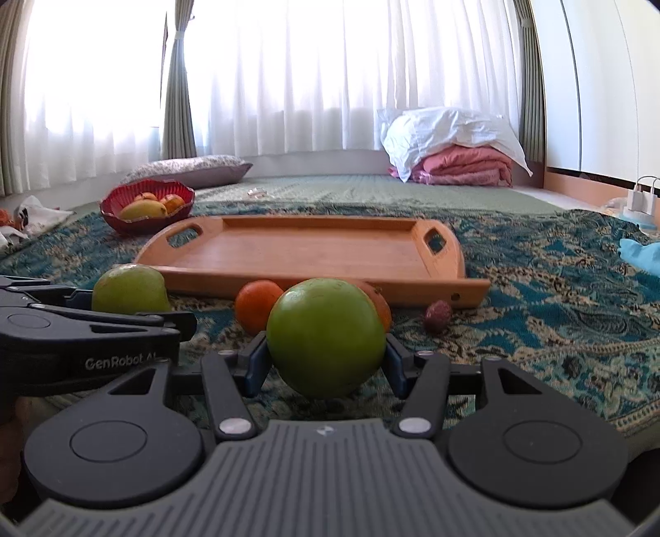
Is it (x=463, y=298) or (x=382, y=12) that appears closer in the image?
(x=463, y=298)

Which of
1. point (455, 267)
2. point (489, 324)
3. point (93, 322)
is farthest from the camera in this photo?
point (455, 267)

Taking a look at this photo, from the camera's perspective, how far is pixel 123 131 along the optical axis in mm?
1291

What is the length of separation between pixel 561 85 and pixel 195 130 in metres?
2.18

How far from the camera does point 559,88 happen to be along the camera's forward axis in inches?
41.85

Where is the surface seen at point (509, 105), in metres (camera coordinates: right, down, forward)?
(1.131, -0.970, 1.474)

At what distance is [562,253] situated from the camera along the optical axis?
366 millimetres

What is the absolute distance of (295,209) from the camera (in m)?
0.66

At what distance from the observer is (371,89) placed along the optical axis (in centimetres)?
157.4

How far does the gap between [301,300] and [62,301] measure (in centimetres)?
16.0

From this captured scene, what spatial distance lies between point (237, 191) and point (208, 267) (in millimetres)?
860

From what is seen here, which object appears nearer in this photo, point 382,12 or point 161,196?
point 161,196

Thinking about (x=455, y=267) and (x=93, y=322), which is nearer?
(x=93, y=322)

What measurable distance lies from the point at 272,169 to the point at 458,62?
1.34m

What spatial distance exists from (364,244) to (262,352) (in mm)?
305

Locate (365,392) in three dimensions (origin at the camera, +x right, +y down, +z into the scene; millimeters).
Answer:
(22, 71, 160)

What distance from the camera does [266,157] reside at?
1.79 meters

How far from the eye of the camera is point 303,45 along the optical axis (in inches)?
59.27

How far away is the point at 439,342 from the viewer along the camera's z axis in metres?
0.20

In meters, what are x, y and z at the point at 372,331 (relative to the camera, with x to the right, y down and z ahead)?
(0.018, 0.026, 0.115)

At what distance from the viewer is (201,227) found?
44.1 centimetres

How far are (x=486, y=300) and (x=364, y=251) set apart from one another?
6.55 inches

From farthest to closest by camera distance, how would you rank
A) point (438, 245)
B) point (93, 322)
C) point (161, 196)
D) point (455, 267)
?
point (161, 196)
point (438, 245)
point (455, 267)
point (93, 322)
